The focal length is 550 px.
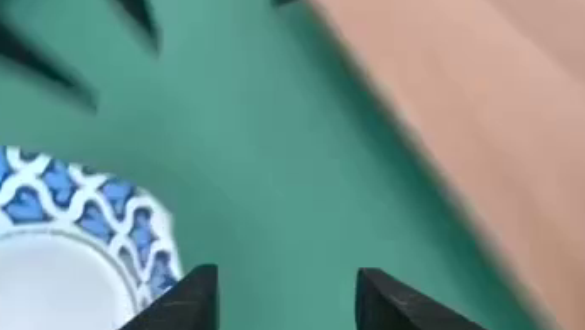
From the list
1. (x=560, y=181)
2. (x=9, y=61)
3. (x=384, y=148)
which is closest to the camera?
(x=9, y=61)

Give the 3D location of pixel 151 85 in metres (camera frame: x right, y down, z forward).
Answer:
(-0.096, -0.053, 0.366)

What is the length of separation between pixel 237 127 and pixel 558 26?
0.619 feet

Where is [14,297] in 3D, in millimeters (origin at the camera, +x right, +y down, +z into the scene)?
(-149, 71, 277)

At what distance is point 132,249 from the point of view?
27.4 cm

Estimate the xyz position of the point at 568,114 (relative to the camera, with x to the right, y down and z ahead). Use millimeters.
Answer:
(134, -24, 283)

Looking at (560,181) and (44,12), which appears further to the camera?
(44,12)

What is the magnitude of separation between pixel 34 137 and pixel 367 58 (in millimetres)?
217

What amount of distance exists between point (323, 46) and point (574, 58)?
149 mm

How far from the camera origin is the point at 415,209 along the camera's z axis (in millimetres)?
313

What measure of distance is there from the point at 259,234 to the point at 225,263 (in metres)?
0.03

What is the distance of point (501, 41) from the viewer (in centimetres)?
31.2

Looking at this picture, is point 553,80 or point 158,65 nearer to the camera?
point 553,80

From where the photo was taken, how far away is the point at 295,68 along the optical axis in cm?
37.0

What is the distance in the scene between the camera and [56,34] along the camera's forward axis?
396mm

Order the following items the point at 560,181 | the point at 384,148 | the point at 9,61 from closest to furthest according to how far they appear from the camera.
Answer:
the point at 9,61 → the point at 560,181 → the point at 384,148

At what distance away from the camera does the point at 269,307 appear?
284 mm

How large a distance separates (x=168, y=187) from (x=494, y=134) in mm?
180

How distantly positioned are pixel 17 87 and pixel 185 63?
0.12 meters

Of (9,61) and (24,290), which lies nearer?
(9,61)

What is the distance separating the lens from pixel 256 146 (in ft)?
1.11

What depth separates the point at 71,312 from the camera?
0.891 ft

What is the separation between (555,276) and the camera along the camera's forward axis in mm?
236
